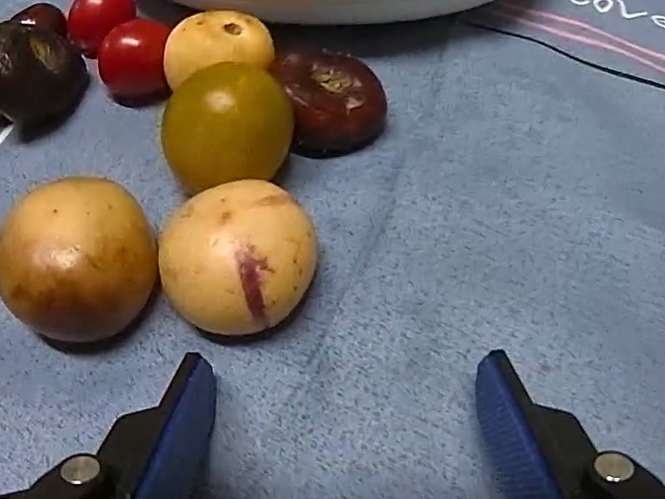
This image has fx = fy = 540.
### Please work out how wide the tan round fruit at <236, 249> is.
~3.9cm

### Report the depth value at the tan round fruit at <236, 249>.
~12.1cm

